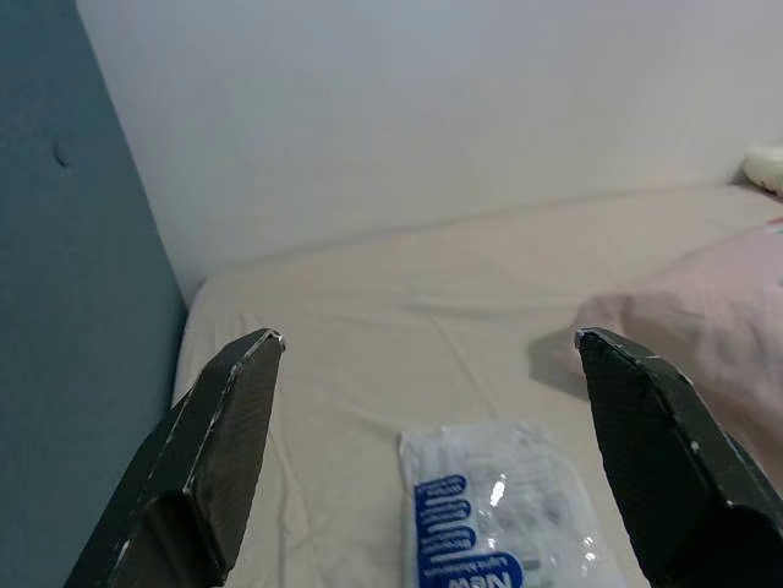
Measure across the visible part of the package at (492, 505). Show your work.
Actual size ≈ 17.8 cm
Endpoints: (405, 505), (590, 505)
Size in pixels = 590 − 405 = 185 px
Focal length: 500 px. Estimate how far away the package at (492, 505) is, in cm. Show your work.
Depth = focal length × actual size ÷ size in pixels = 500 × 17.8 ÷ 185 = 48.1 cm
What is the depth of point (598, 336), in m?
0.104
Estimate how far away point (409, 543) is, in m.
0.479
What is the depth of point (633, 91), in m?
0.870
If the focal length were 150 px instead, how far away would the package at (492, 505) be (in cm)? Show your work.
Depth = focal length × actual size ÷ size in pixels = 150 × 17.8 ÷ 185 = 14.4 cm
